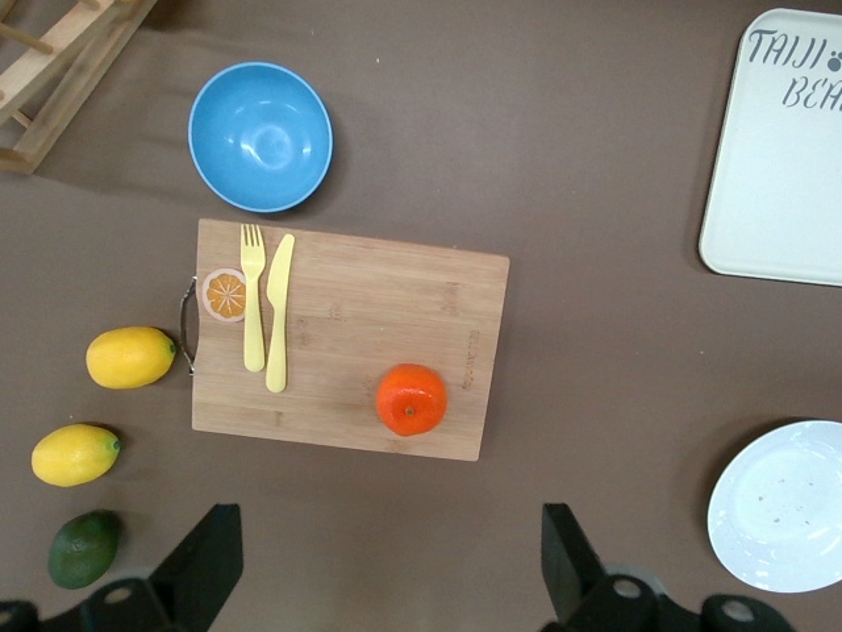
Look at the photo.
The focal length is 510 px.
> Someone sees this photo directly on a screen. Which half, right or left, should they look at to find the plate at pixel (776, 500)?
right
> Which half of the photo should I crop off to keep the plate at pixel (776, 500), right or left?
left
